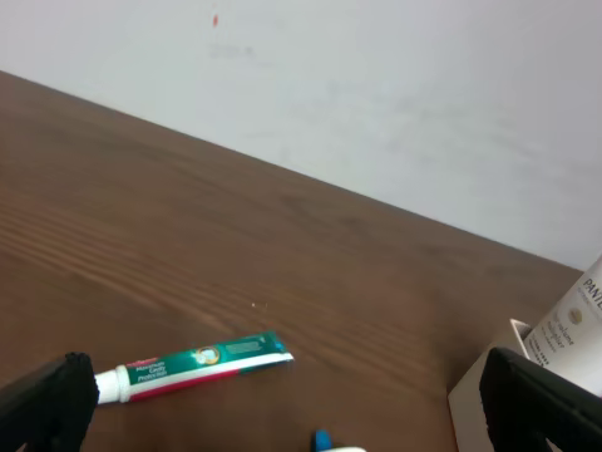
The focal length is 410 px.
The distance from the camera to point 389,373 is 34cm.
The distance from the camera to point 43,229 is 35cm.
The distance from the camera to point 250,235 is 44cm.
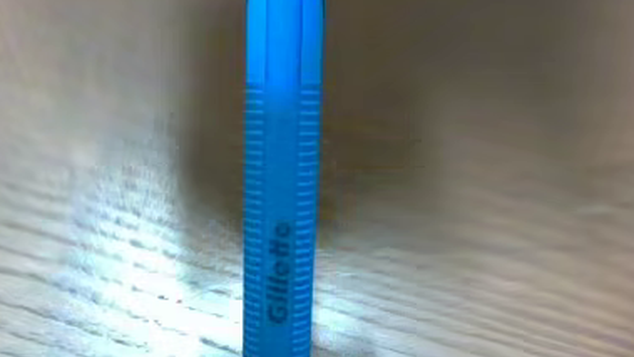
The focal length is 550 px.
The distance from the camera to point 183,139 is 11cm.
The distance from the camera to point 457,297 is 13cm.
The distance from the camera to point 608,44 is 12cm.
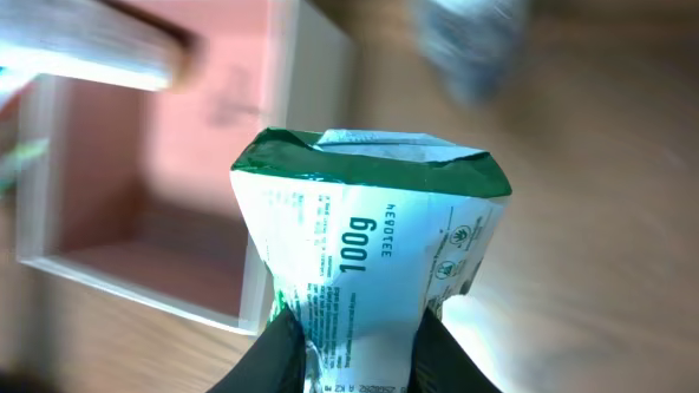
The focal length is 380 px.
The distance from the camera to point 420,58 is 26cm.
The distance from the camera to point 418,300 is 8cm.
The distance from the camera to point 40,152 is 27cm.
